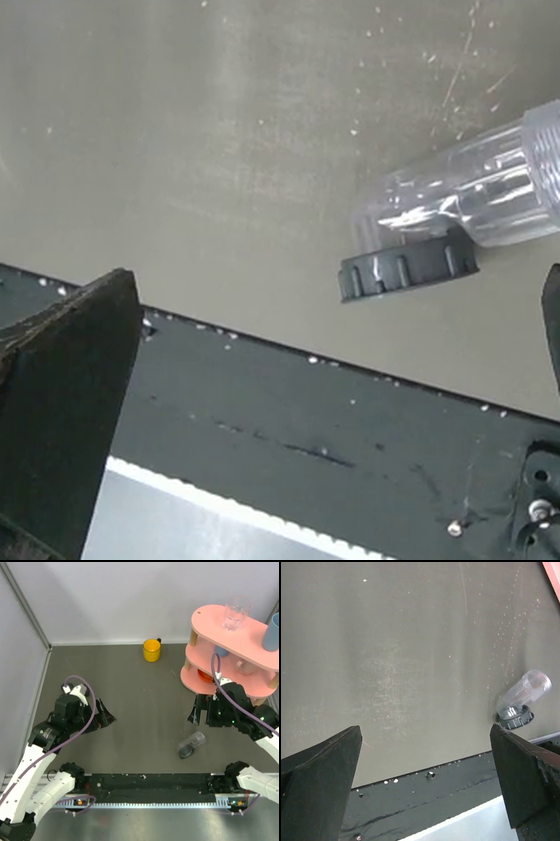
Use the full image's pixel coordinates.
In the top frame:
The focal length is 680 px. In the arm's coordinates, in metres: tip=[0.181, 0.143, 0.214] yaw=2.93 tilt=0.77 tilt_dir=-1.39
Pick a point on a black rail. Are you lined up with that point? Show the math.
Black rail: pixel (309, 405)
Where the gripper would land, going straight down: (477, 175)
Gap right in the image ~ -0.102 m
Gap up in the image ~ -0.153 m
Image right, in the arm's axes = (cos(yaw), sin(yaw)) = (cos(2.93), sin(2.93)) = (-0.978, 0.210)
Image up, in the arm's axes = (-sin(yaw), cos(yaw)) = (-0.210, -0.978)
Move = gap right * image right + gap up * image up = -0.102 * (-0.978, 0.210) + (-0.153) * (-0.210, -0.978) = (0.132, 0.128) m
Target = tip + move = (0.181, 0.143) + (0.132, 0.128) = (0.313, 0.271) m
Length of the move = sqrt(0.132**2 + 0.128**2) = 0.184 m
Lined up (within 0.02 m)? 0.184 >= 0.02, so no
